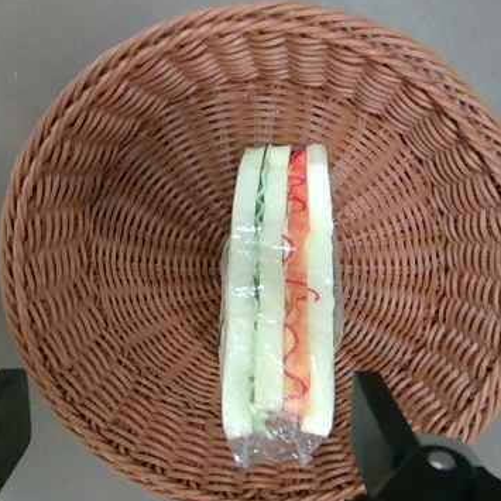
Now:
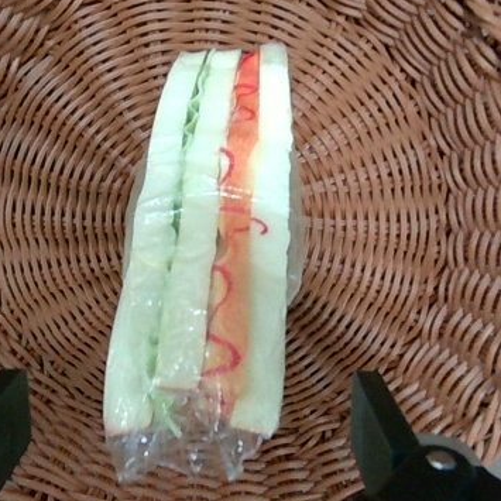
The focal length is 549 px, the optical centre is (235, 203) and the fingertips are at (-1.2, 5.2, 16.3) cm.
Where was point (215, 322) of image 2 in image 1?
[288, 364]
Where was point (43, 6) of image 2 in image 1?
[139, 111]
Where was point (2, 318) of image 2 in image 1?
[109, 336]
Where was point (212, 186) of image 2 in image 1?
[279, 266]
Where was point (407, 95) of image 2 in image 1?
[415, 170]
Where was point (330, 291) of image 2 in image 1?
[357, 316]
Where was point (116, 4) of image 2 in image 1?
[192, 105]
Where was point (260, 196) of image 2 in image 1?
[313, 272]
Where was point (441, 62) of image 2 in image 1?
[440, 153]
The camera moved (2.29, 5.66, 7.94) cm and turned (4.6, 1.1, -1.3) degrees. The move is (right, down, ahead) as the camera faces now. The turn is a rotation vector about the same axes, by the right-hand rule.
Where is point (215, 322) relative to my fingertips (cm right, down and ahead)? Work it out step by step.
Match in image 1: (288, 364)
Lens distortion: small
With the camera's turn undone = (288, 364) rotated by (-4.6, -1.1, 1.3) degrees = (274, 414)
Parallax in y = 414 − 322 = 92 px
Pixels from centre = 414 − 203 = 211 px
Depth = (focal length × move down − pixels from centre × move ahead) ÷ parallax = (549 × 5.66 − 211 × 7.94) ÷ 92 = (3107.34 − 1675.34) ÷ 92 = 1432 ÷ 92 = 15.6 cm
Right of the camera = (x − centre x) × depth ÷ focal length = (215 − 235) × 15.6 ÷ 549 = -0.6 cm
Down from the camera = (y − centre y) × depth ÷ focal length = (322 − 203) × 15.6 ÷ 549 = 3.4 cm
From the fingertips = (right, down, depth) − fingertips = (-0.6, 3.4, 15.6) − (-1.2, 5.2, 16.3) = (0.6, -1.8, -0.7) cm
Between the fingers? no
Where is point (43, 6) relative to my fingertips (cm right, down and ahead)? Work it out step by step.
Match in image 1: (139, 111)
Lens distortion: small
With the camera's turn undone = (139, 111) rotated by (-4.6, -1.1, 1.3) degrees = (131, 153)
Parallax in y = 153 − 6 = 147 px
Pixels from centre = 153 − 203 = -50 px
Depth = (focal length × move down − pixels from centre × move ahead) ÷ parallax = (549 × 5.66 − (-50) × 7.94) ÷ 147 = (3107.34 − (-397)) ÷ 147 = 3504.34 ÷ 147 = 23.8 cm
Right of the camera = (x − centre x) × depth ÷ focal length = (43 − 235) × 23.8 ÷ 549 = -8.3 cm
Down from the camera = (y − centre y) × depth ÷ focal length = (6 − 203) × 23.8 ÷ 549 = -8.5 cm
From the fingertips = (right, down, depth) − fingertips = (-8.3, -8.5, 23.8) − (-1.2, 5.2, 16.3) = (-7.1, -13.7, 7.5) cm
Between the fingers? no
